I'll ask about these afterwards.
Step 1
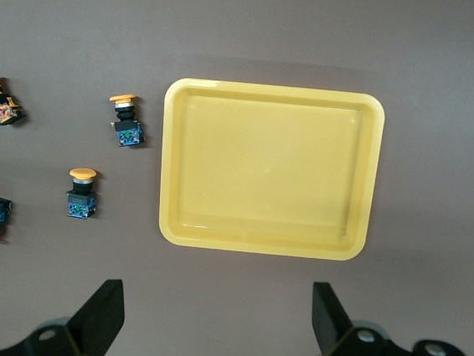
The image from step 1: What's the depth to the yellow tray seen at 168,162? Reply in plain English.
Seen from the camera, the yellow tray seen at 168,162 lies at a depth of 51.0 centimetres.

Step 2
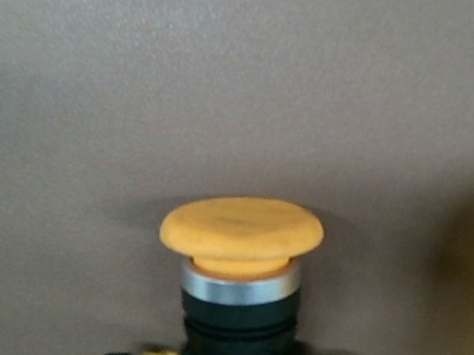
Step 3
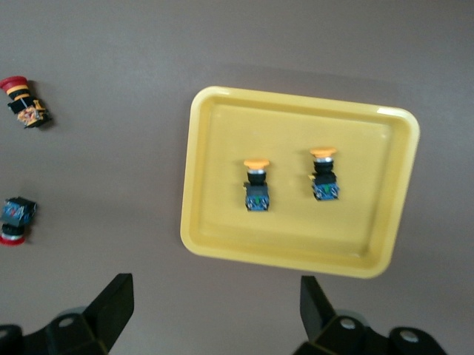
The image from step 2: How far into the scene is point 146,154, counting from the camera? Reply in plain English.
The distance between the lens and point 146,154 is 16.2 centimetres.

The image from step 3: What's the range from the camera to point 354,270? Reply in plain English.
The distance from the camera to point 354,270 is 45.5 centimetres.

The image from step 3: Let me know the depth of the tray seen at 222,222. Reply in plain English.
In camera coordinates, the tray seen at 222,222 has a depth of 48.3 centimetres.

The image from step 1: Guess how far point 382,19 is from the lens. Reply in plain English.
The distance between the lens and point 382,19 is 47.8 centimetres.

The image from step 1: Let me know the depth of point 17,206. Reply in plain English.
The camera is separated from point 17,206 by 57.0 centimetres.

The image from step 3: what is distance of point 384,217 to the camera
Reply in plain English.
Point 384,217 lies at roughly 44.6 centimetres from the camera.

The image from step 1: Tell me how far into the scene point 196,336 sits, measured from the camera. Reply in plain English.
The range from the camera to point 196,336 is 59.6 centimetres.

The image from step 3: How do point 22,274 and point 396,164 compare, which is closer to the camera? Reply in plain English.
Of point 396,164 and point 22,274, the one nearer the lens is point 396,164.

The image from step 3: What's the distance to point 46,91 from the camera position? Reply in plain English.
Relative to the camera, point 46,91 sits at a depth of 46.5 centimetres.

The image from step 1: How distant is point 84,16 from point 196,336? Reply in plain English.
The direct distance between point 196,336 and point 84,16 works out to 57.5 centimetres.

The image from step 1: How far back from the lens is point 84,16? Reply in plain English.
Point 84,16 has a depth from the camera of 50.3 centimetres.

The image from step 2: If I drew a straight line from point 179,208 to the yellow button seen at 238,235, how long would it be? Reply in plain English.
Measured in 3D, the distance from point 179,208 to the yellow button seen at 238,235 is 2.6 centimetres.

